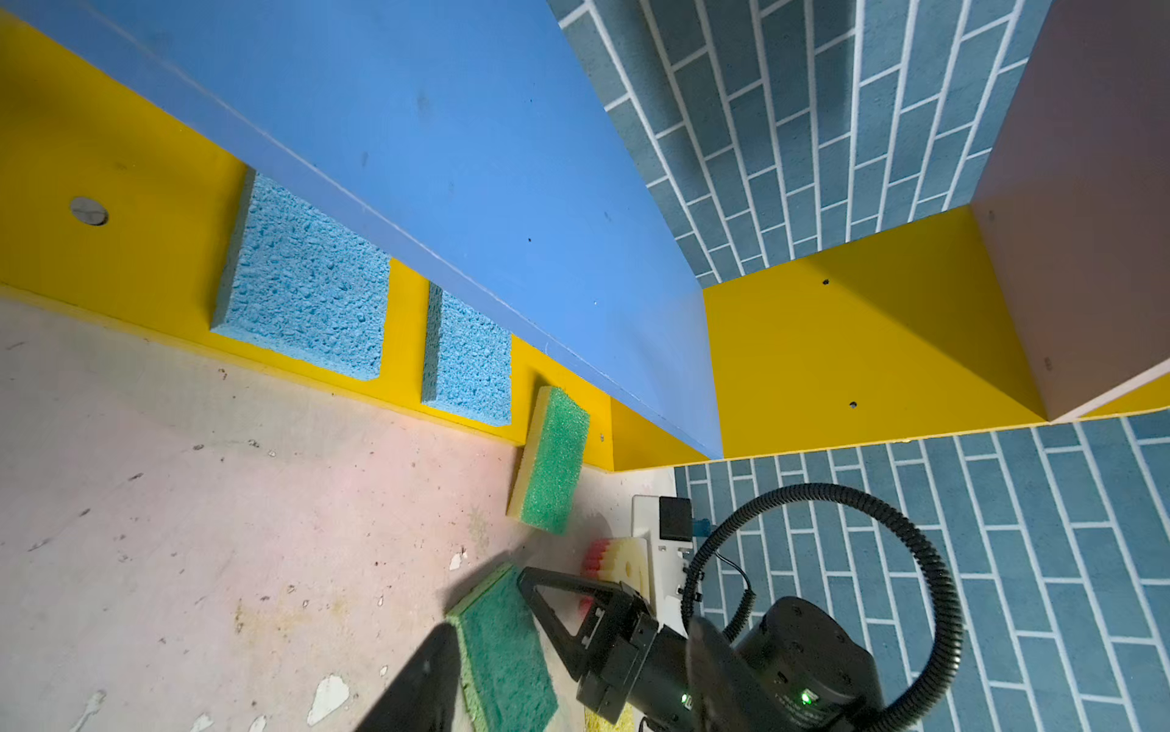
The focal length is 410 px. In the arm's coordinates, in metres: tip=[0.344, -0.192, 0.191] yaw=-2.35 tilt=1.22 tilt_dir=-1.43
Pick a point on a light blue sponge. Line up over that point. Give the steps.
Light blue sponge: at (306, 276)
Where the gripper would land: (209, 611)
Error right in the picture ≈ -0.008 m (as if seen from straight overhead; perspective puts the point's pixel right of the landing spot)
Error up in the picture ≈ 0.148 m
Picture right, in the arm's axes = (cos(yaw), sin(yaw)) = (cos(-2.35), sin(-2.35)) = (-0.703, -0.711)
Picture up, in the arm's axes = (-sin(yaw), cos(yaw)) = (0.711, -0.703)
Move = error right · picture right + error up · picture up = -0.008 · (-0.703, -0.711) + 0.148 · (0.711, -0.703) = (0.111, -0.098) m
New position = tip + move = (0.344, -0.192) + (0.111, -0.098) = (0.455, -0.290) m
Length of the move = √(0.111² + (-0.098)²) = 0.148 m
Already lined up (within 0.02 m)? 0.148 ≥ 0.02, so no
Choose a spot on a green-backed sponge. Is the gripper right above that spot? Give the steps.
Green-backed sponge: at (558, 430)
Where the gripper would land: (209, 611)
Error right in the picture ≈ 0.219 m
Error up in the picture ≈ 0.128 m
Picture right, in the arm's axes = (cos(yaw), sin(yaw)) = (cos(-2.35), sin(-2.35)) = (-0.703, -0.711)
Picture up, in the arm's axes = (-sin(yaw), cos(yaw)) = (0.711, -0.703)
Move = error right · picture right + error up · picture up = 0.219 · (-0.703, -0.711) + 0.128 · (0.711, -0.703) = (-0.063, -0.246) m
New position = tip + move = (0.344, -0.192) + (-0.063, -0.246) = (0.281, -0.438) m
Length of the move = √((-0.063)² + (-0.246)²) = 0.254 m
Lined up (within 0.02 m)? 0.254 ≥ 0.02, so no
